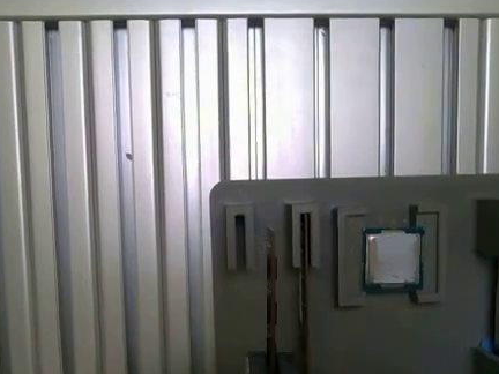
Q1. To get the grey parts tray at x=402, y=345 more centred, should the arm rotate the camera a bit left?
A1. No.

Q2. Would someone who claims the grey parts tray at x=402, y=345 lies right of the image centre be mistaken?
A2. No.

